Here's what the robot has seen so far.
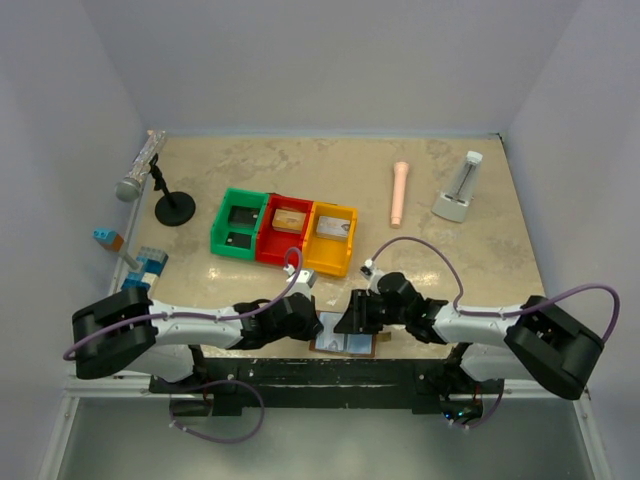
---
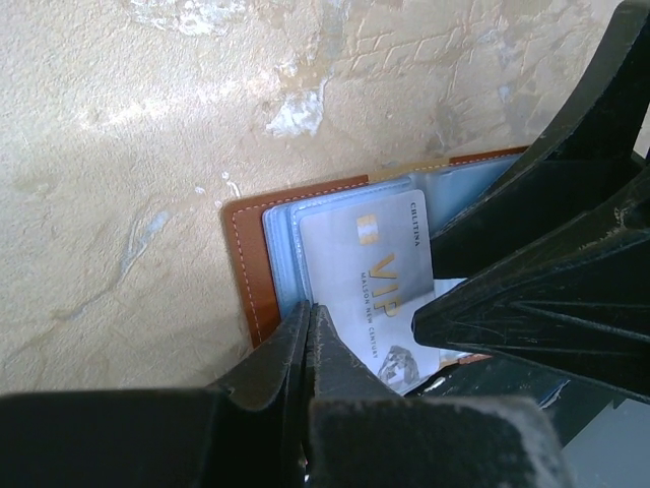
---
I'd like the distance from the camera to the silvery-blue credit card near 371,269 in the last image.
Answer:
roughly 15.5 centimeters
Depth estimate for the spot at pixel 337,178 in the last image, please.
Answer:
roughly 15.6 centimeters
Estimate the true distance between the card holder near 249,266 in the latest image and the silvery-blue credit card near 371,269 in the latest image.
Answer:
roughly 4.7 centimeters
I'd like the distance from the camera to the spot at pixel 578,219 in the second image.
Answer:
roughly 11.1 centimeters
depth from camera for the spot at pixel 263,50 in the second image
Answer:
roughly 13.4 centimeters
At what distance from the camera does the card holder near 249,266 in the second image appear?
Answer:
roughly 14.2 centimeters
